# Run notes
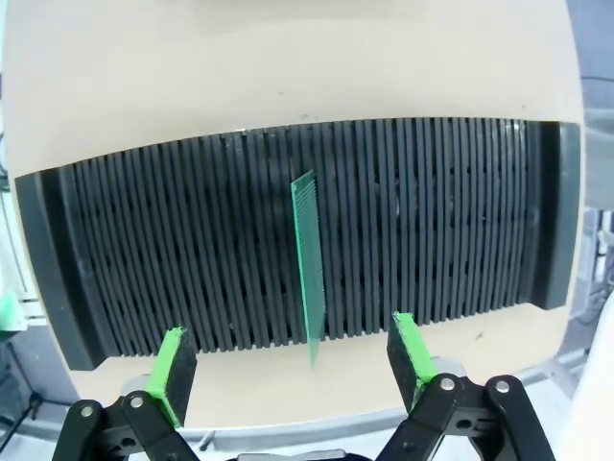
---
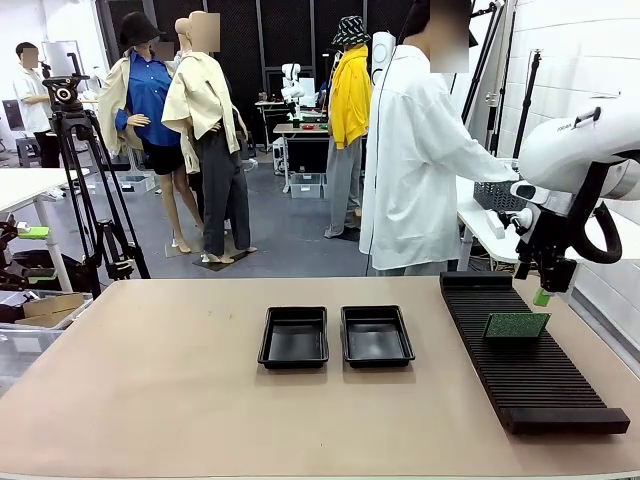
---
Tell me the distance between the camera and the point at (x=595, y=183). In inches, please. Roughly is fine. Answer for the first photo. 51 inches
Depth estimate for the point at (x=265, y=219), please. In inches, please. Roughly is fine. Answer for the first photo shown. 10 inches
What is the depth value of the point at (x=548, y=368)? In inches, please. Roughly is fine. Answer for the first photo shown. 58 inches
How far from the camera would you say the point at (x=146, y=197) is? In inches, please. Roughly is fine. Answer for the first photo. 10 inches
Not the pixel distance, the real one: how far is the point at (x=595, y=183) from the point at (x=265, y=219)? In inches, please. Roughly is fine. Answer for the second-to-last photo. 71 inches
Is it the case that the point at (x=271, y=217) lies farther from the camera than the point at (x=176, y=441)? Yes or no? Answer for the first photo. Yes
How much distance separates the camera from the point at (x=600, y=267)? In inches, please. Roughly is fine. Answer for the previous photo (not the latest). 54 inches
